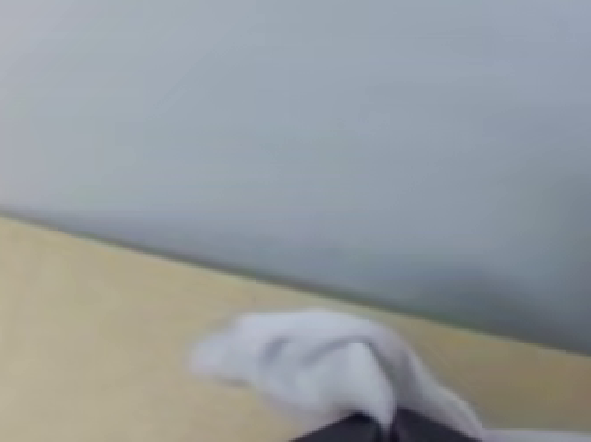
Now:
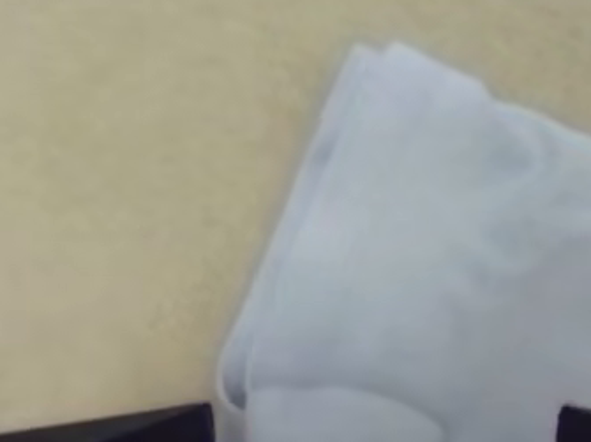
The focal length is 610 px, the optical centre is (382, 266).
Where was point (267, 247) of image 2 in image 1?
out of view
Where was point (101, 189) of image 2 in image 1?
out of view
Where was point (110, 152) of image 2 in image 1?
out of view
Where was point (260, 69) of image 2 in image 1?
out of view
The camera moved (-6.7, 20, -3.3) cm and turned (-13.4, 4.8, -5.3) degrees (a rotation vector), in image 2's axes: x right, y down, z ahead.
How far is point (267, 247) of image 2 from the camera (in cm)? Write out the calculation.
Same point in image 1: out of view, so can't triangulate
Depth by eye ≈ 16.1 cm
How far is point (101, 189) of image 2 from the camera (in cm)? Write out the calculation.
Same point in image 1: out of view, so can't triangulate
Depth by eye ≈ 15.6 cm
